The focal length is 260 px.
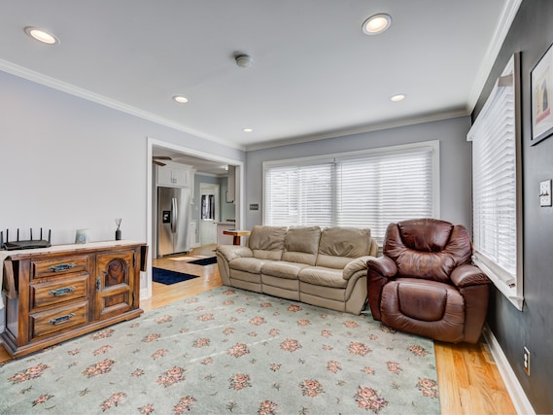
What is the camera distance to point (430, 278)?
9.31 feet

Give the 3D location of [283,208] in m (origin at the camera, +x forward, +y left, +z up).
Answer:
(5.08, -0.13, -0.02)

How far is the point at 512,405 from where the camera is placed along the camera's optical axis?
163 centimetres

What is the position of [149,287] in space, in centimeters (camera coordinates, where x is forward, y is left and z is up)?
(357, 175, -109)

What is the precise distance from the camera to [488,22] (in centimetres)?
188

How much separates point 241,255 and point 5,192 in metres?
2.81

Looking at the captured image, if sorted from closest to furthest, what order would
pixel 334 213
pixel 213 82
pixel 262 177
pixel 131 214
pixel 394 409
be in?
pixel 394 409, pixel 213 82, pixel 131 214, pixel 334 213, pixel 262 177

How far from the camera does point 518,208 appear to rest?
161cm

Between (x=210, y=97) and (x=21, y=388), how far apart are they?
301 centimetres

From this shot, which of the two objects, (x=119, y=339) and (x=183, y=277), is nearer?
(x=119, y=339)

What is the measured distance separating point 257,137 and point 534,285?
4160mm

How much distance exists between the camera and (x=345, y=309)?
306 centimetres

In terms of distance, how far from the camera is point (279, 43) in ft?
6.85

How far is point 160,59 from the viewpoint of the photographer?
233 cm

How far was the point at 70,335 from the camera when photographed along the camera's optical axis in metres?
2.35

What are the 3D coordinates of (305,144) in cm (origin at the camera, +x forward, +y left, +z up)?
(484, -53, 117)

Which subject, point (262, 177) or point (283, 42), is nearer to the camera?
point (283, 42)

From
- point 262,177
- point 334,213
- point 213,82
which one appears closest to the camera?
point 213,82

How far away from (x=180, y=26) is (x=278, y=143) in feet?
10.7

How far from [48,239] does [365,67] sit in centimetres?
357

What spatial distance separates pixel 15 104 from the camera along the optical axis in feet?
8.07

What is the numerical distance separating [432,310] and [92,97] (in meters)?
4.19

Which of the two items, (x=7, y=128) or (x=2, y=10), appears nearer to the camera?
(x=2, y=10)
